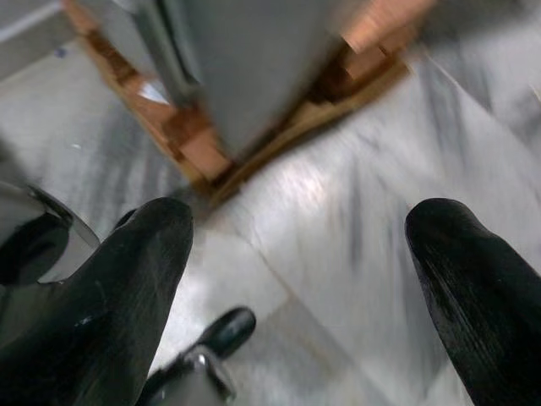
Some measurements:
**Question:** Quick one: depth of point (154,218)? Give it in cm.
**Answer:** 8.4 centimeters

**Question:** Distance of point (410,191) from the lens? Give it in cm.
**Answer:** 70.4 centimeters

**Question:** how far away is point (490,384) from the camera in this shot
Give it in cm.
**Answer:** 6.6 centimeters

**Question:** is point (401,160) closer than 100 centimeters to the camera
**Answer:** Yep

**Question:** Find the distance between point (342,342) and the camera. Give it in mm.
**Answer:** 632 millimeters

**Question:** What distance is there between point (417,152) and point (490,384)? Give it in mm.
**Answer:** 721 millimeters

